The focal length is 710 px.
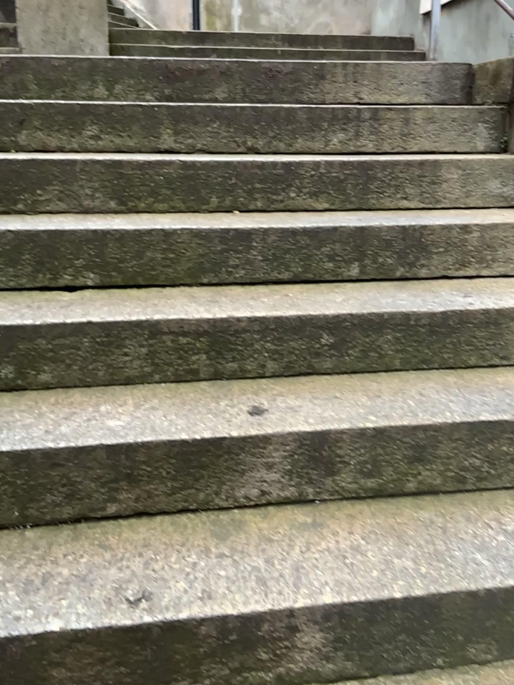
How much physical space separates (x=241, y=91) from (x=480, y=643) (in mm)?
2121

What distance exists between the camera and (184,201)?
2.13 metres

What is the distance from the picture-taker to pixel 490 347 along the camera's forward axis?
5.91 ft

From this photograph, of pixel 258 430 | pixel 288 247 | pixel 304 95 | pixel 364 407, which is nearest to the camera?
pixel 258 430

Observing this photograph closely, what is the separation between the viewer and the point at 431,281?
2.05 meters

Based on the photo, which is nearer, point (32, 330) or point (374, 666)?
point (374, 666)

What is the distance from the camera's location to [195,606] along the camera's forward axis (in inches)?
46.9

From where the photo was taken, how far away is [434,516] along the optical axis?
1458 millimetres

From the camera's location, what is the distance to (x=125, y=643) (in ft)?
3.81

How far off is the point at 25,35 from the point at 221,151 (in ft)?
7.50

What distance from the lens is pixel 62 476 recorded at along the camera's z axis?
1.40 metres

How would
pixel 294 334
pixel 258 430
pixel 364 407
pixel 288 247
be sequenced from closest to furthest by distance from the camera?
pixel 258 430, pixel 364 407, pixel 294 334, pixel 288 247

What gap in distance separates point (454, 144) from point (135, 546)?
1.84 m

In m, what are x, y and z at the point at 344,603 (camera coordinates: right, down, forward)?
(0.15, 0.43, 1.20)

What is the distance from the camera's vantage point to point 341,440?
1.48 meters

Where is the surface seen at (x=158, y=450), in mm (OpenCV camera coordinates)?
(-195, 214, 1427)

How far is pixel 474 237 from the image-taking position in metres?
2.06

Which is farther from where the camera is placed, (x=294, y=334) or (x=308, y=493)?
(x=294, y=334)

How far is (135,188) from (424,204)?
900mm

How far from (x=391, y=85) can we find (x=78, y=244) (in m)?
1.58

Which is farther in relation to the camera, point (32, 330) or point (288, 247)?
point (288, 247)

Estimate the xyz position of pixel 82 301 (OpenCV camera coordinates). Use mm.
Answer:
(-443, -106, 1807)

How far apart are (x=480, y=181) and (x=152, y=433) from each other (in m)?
1.49
